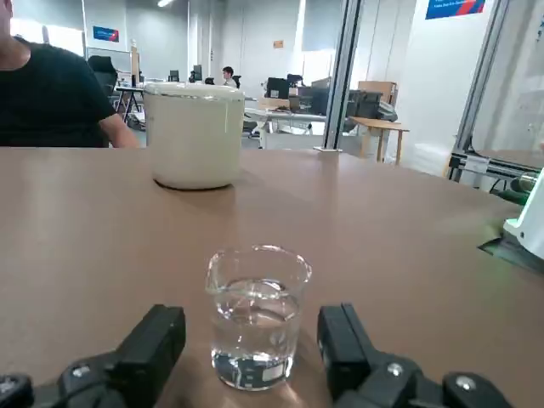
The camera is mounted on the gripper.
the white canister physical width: 125 millimetres
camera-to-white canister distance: 414 millimetres
